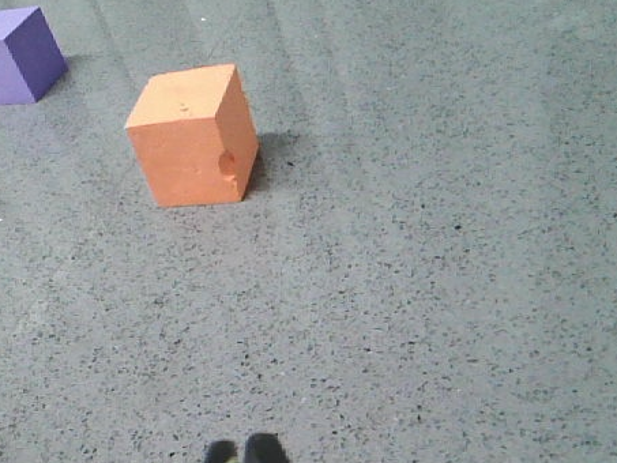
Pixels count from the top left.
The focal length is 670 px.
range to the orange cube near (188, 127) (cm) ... 39.2
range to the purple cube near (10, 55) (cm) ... 57.2
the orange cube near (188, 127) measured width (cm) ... 8.1
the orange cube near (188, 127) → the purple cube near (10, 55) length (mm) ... 267
